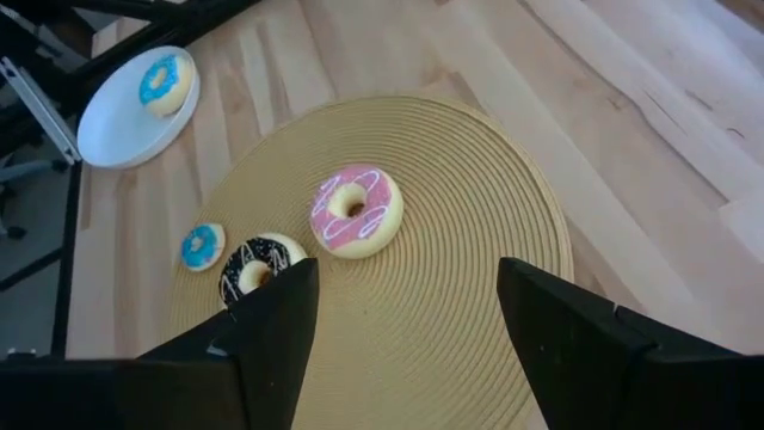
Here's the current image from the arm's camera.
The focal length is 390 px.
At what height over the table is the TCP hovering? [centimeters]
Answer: 19.2
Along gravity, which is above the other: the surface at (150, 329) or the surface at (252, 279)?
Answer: surface at (252, 279)
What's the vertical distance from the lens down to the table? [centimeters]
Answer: 29.7
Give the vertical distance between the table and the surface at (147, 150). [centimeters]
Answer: 1.5
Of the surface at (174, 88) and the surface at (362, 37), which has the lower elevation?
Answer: surface at (362, 37)
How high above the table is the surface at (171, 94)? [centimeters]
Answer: 3.1
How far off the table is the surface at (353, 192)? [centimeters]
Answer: 2.6
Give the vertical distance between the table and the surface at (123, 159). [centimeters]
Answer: 1.5
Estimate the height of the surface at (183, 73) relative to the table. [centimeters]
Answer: 3.0
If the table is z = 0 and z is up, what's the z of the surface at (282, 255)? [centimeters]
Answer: 3.2
